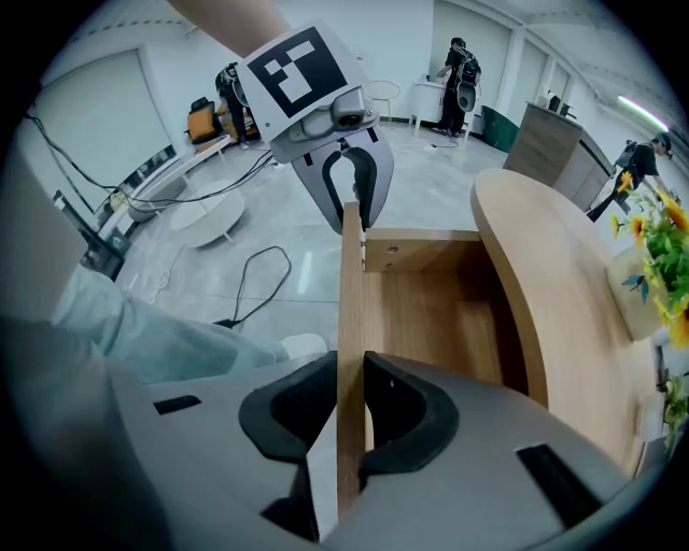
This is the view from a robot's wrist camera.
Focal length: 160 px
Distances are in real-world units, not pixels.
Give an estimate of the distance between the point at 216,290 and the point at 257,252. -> around 25.6 centimeters
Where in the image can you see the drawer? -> 431,313
